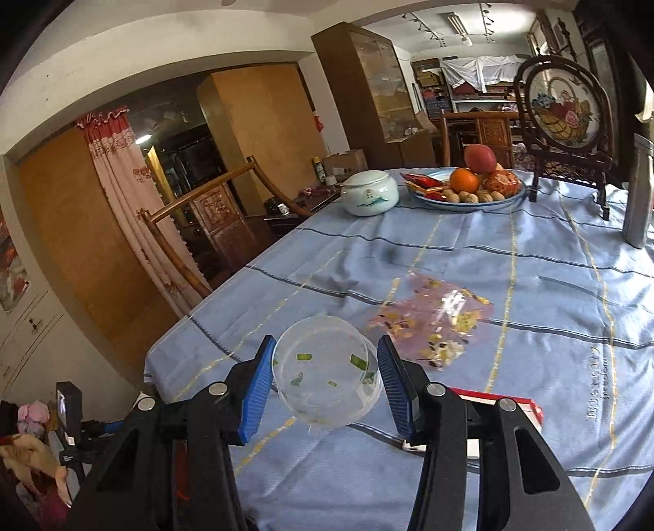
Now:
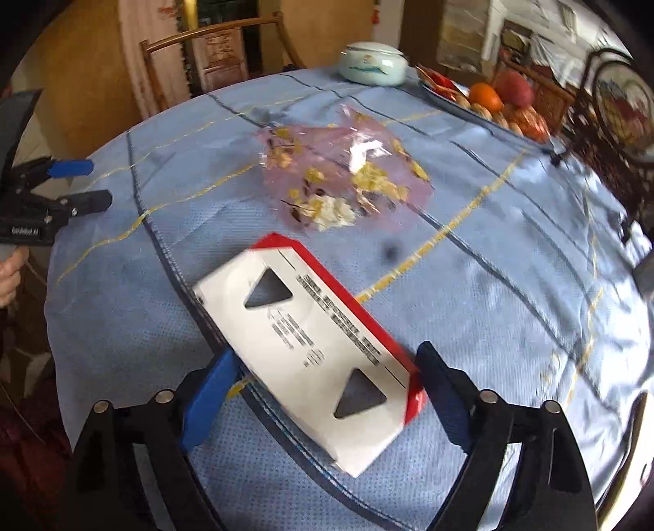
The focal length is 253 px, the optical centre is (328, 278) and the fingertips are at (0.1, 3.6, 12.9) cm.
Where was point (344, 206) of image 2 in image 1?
[454, 343]
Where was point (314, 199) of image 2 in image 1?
[440, 350]
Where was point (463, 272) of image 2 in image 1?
[526, 341]
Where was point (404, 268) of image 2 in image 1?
[498, 360]
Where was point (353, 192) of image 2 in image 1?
[455, 333]
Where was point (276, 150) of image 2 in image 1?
[393, 328]
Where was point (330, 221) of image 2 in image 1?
[451, 357]
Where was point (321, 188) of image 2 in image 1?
[442, 343]
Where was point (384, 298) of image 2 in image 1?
[497, 382]
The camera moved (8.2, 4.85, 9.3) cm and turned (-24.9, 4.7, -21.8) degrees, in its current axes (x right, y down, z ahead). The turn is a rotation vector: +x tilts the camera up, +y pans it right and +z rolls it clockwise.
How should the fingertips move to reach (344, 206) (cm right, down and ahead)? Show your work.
Match in image 1: (454, 343)
Lens distortion: too large to triangulate
Depth ≈ 14.9 cm
Right of the camera ≈ 1.0 cm
Down from the camera ≈ -4.4 cm
From the fingertips = (right, down, depth) - fingertips = (1.0, -4.4, 14.9) - (0.1, 3.6, 12.9) = (0.9, -8.0, 2.0) cm
If I closed now, would that point be between the fingertips? no
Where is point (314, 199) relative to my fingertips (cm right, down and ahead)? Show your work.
Match in image 1: (440, 350)
Lens distortion: too large to triangulate
Depth ≈ 14.6 cm
Right of the camera = (x - centre x) · depth / focal length = (314 - 328) · 14.6 / 253 = -0.8 cm
Down from the camera = (y - centre y) · depth / focal length = (199 - 278) · 14.6 / 253 = -4.6 cm
From the fingertips = (right, down, depth) - fingertips = (-0.8, -4.6, 14.6) - (0.1, 3.6, 12.9) = (-0.9, -8.2, 1.7) cm
If I closed now, would that point be between the fingertips? no
